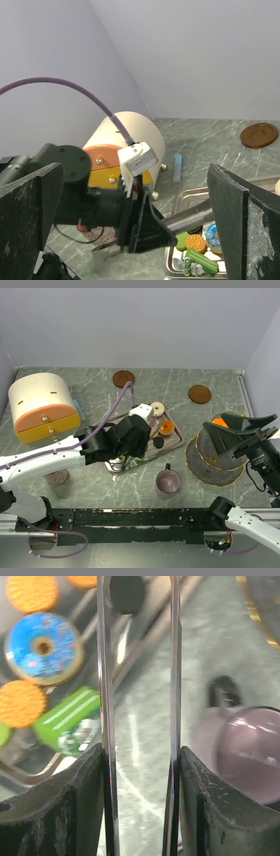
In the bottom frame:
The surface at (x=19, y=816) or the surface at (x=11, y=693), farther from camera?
surface at (x=11, y=693)

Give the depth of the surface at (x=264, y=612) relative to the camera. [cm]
36.1

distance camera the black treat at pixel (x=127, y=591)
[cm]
32.9

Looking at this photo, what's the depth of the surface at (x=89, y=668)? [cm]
34.0

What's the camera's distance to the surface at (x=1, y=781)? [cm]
32.7

